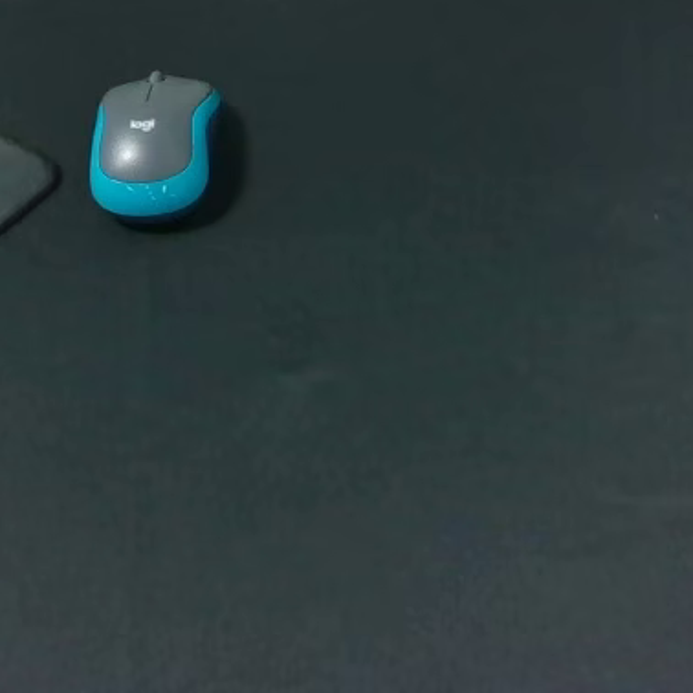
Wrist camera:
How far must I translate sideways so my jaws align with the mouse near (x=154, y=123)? left: 2.5in
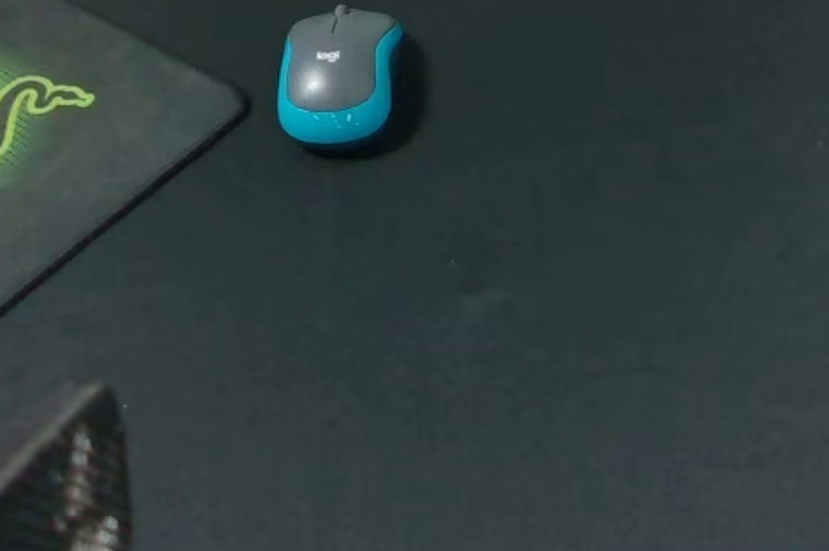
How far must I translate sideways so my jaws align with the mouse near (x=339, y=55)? left: 2.5in
